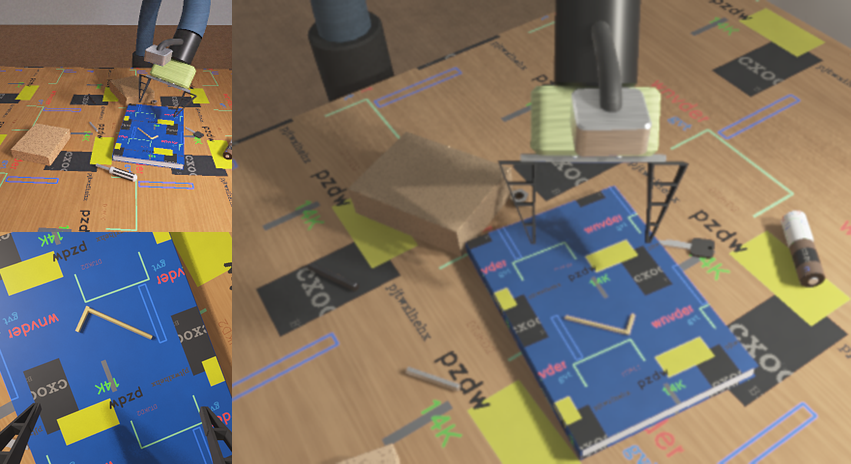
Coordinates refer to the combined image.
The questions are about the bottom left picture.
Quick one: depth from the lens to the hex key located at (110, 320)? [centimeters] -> 17.1 centimeters
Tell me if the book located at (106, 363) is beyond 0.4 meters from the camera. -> nope
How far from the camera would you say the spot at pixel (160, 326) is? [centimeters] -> 17.6 centimeters
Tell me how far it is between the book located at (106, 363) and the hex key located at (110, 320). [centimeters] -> 3.2 centimeters
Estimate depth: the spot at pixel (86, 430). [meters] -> 0.172 meters
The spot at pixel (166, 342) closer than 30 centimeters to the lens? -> yep
